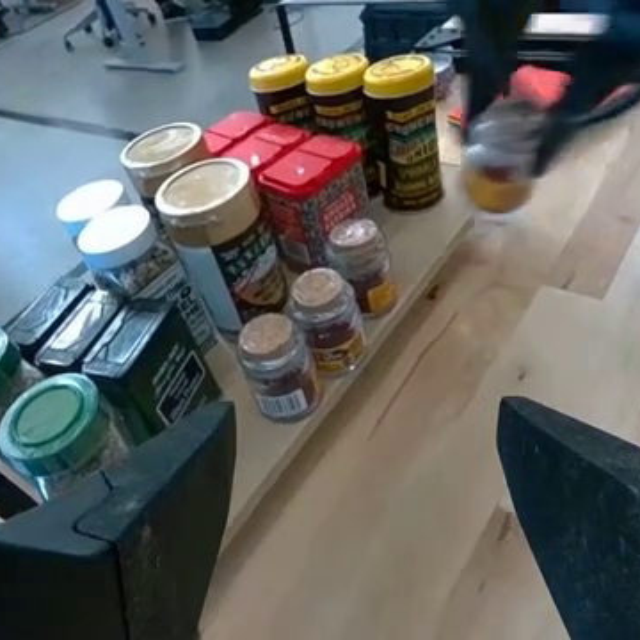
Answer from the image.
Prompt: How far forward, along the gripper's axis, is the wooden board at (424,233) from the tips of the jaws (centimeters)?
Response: 33.7cm.

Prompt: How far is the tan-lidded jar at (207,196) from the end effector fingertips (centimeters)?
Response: 24.3cm.

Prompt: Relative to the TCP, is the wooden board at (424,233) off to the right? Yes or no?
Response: Yes.

